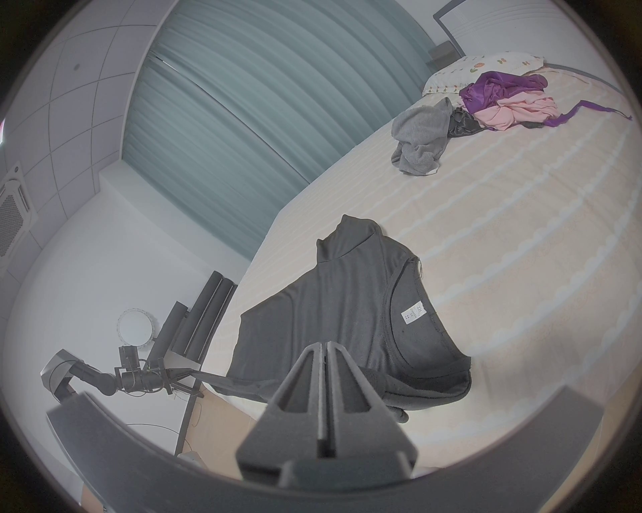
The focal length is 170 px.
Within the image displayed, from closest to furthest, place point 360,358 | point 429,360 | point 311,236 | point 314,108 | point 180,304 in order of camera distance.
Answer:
point 429,360 < point 360,358 < point 311,236 < point 314,108 < point 180,304

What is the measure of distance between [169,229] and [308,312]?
8.727ft

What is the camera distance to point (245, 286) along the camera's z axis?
884 millimetres

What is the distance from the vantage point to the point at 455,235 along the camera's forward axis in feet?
0.73

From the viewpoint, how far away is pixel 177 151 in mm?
1503

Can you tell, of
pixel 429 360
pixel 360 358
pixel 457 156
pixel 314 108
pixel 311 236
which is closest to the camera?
pixel 429 360

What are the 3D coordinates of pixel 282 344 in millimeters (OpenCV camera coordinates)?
(-88, 200, 366)

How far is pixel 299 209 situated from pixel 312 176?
78.5cm

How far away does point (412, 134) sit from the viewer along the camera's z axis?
34.5cm

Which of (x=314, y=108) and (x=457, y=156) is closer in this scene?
(x=457, y=156)

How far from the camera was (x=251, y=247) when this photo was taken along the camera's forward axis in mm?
2572

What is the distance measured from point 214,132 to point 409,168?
6.500 ft

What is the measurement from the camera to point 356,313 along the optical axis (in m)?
0.28

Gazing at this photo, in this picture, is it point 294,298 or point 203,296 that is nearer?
point 294,298

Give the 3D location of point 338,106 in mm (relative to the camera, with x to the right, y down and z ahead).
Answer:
(150, -1259, 1162)

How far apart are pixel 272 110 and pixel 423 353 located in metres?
1.85

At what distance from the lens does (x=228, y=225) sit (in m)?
2.29

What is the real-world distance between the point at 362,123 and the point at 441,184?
136.8 cm

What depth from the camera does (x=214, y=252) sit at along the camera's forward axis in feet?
7.70

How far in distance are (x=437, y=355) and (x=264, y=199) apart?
6.869 ft

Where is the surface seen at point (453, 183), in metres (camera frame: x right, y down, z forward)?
(0.265, -0.147, 0.277)

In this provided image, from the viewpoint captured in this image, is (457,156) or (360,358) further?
(457,156)

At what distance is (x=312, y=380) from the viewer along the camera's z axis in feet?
0.20
